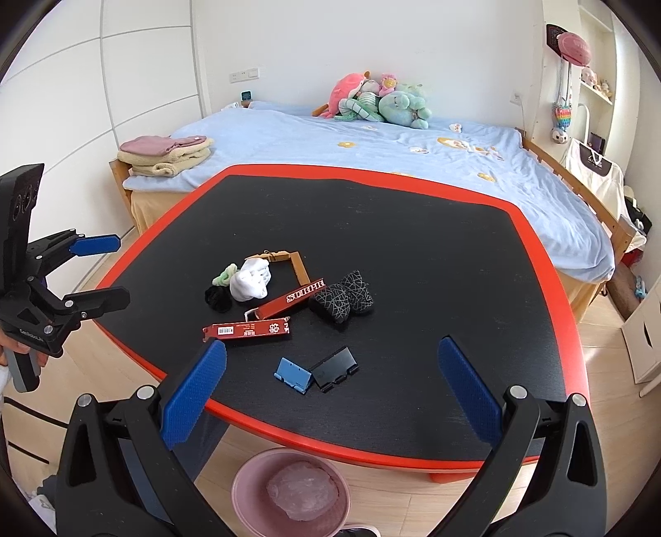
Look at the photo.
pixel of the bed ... (372, 157)
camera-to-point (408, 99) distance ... 101.3 centimetres
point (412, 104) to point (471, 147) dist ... 36.9 centimetres
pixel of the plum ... not in frame
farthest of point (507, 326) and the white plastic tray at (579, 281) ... not in frame
